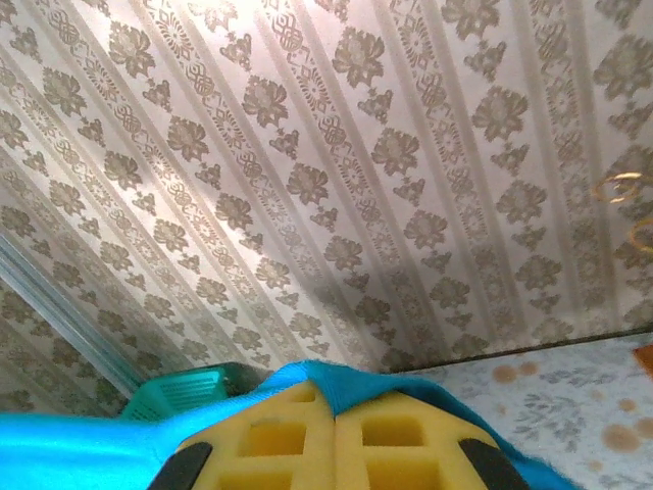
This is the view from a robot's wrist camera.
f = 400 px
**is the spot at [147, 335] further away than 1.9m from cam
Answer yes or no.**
No.

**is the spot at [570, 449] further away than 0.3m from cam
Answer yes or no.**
Yes.

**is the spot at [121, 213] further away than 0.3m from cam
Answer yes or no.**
Yes.

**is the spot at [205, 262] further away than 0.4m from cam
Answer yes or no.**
Yes.

